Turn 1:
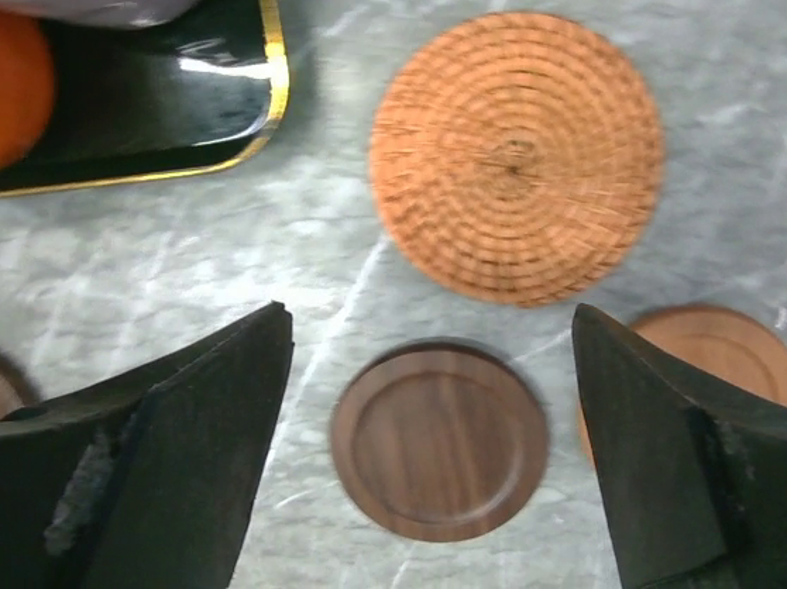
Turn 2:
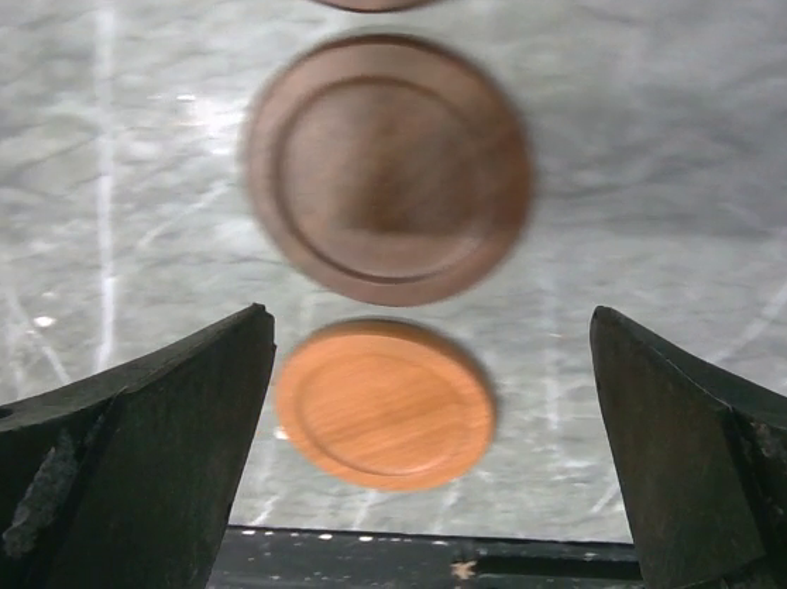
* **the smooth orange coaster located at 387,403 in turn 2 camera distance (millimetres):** 220
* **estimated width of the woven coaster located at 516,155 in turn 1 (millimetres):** 107
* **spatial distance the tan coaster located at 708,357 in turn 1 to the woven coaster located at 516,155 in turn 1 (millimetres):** 110
